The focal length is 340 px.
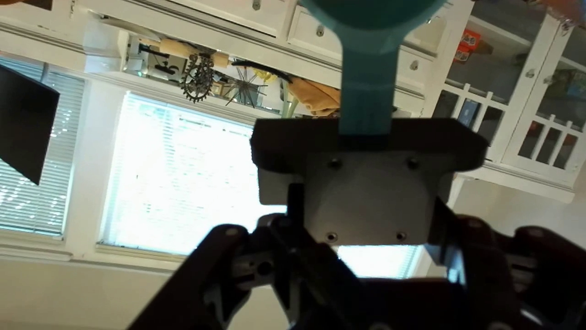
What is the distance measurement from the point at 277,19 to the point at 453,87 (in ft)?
2.715

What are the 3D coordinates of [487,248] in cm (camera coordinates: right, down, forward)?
(5.7, 2.5, 10.0)

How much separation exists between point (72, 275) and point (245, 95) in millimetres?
1302

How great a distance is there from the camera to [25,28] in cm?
110.2

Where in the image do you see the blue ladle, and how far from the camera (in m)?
[370,68], 0.129 m

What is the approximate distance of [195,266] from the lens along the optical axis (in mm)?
97

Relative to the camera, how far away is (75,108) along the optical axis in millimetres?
1570

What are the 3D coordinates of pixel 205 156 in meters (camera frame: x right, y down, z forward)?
(-0.472, -0.049, 1.759)

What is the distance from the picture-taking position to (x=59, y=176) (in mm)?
1634

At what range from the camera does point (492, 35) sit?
151.7cm

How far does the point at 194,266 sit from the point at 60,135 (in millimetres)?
1852

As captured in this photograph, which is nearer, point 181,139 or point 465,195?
point 181,139

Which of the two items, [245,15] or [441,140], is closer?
[441,140]

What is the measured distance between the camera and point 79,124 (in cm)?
157.4

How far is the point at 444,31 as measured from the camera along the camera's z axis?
1.371 meters

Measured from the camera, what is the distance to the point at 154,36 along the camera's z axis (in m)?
1.265

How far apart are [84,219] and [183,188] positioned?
1.625 feet

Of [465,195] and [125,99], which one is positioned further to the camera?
[465,195]
